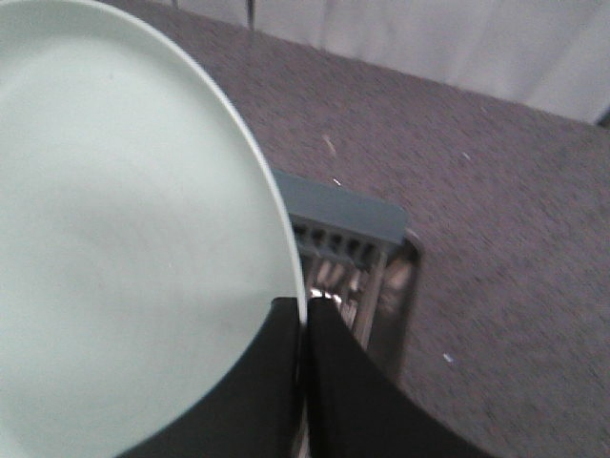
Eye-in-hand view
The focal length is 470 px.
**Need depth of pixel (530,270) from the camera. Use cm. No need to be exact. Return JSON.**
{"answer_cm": 39}

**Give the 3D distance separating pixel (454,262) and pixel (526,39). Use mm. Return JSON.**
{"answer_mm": 204}

